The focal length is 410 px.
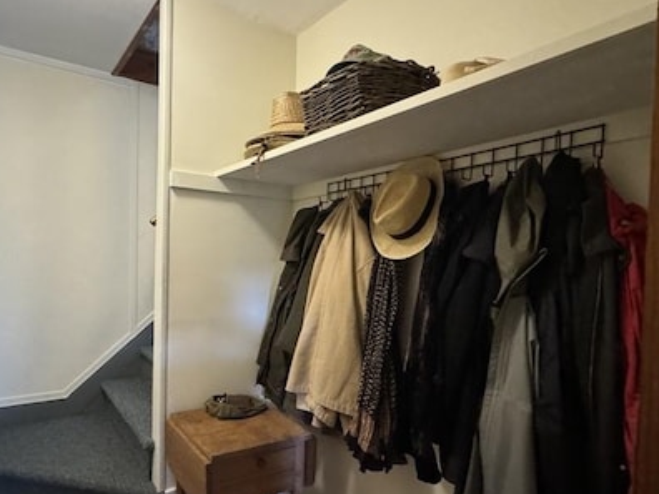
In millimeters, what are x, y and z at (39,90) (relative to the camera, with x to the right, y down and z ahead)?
(-1563, -824, 2069)

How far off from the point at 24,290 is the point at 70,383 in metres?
0.58

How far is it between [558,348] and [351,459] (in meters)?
1.01

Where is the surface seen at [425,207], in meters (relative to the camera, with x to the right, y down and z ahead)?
(0.27, -0.11, 1.25)

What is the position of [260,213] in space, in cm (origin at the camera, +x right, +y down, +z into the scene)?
(-33, -14, 182)

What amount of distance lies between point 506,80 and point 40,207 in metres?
2.26

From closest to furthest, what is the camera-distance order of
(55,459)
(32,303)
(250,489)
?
(250,489) → (55,459) → (32,303)

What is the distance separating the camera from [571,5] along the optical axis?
3.63 feet

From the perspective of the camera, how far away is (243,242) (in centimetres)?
176

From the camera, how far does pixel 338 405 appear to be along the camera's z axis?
130cm

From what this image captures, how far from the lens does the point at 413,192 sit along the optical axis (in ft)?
4.10

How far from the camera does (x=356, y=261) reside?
1.41 m

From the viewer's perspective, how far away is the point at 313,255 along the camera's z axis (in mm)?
1588

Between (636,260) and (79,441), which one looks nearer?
(636,260)

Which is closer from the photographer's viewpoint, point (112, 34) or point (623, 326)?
point (623, 326)

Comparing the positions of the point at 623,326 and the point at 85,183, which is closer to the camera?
the point at 623,326

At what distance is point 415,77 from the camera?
1211 millimetres

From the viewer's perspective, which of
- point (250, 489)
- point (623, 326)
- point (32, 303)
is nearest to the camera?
point (623, 326)

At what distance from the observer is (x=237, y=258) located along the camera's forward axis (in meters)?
1.74

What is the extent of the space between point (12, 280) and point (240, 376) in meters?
1.38

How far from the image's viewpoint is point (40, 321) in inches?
80.7

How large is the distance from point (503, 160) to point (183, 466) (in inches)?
56.8

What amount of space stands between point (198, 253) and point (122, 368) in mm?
1240
